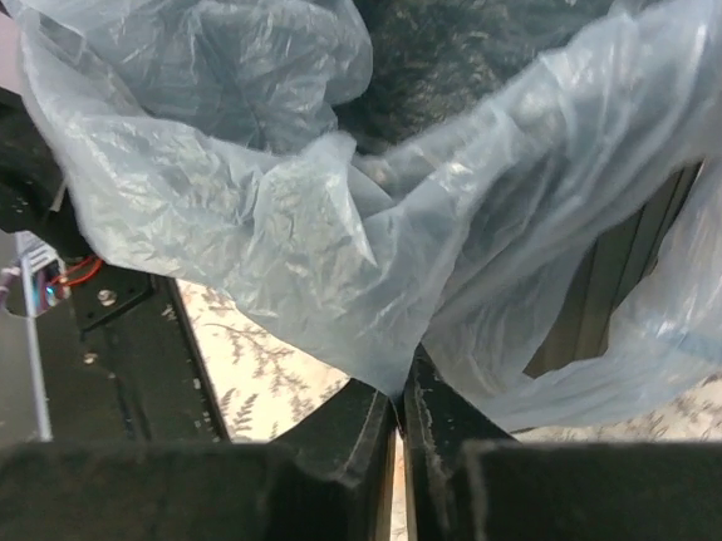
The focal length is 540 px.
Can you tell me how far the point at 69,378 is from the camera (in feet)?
1.49

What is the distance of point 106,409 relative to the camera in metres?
0.43

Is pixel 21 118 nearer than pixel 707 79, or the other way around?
pixel 707 79

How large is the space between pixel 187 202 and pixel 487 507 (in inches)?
3.57

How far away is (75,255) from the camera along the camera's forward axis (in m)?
0.51

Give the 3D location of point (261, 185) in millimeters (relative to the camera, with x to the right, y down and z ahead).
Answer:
(-18, -15, 101)

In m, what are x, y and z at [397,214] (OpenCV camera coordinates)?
(0.006, -0.010, 0.093)

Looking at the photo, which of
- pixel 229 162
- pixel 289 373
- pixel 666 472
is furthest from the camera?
pixel 289 373

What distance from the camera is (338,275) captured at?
0.317ft

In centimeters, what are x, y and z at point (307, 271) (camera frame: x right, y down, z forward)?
(-0.9, 0.0, 9.9)

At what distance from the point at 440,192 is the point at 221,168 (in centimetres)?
4.2

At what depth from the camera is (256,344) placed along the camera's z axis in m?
0.42

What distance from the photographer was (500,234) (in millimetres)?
109

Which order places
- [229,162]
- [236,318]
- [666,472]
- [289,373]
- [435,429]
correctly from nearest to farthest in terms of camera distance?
[666,472] < [435,429] < [229,162] < [289,373] < [236,318]

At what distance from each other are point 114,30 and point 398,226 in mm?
99

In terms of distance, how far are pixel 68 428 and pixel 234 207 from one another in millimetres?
401

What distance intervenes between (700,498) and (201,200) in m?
0.10

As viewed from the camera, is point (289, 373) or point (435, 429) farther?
point (289, 373)

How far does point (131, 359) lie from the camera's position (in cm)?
44.6

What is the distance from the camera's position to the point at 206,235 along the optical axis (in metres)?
0.10

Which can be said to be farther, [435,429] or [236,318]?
[236,318]

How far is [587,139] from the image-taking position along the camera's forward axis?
0.322 ft

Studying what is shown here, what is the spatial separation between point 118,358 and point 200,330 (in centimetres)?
7.1
